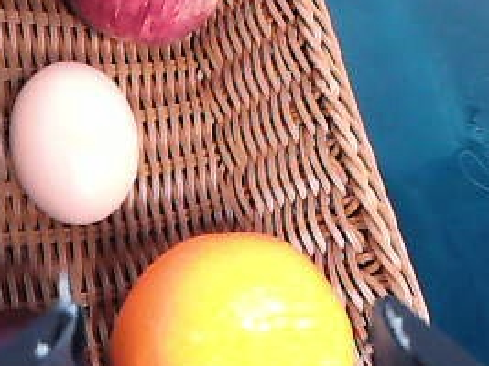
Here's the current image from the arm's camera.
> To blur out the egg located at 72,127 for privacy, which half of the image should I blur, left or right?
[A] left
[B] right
A
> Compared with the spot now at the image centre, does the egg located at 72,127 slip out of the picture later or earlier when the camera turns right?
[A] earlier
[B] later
A
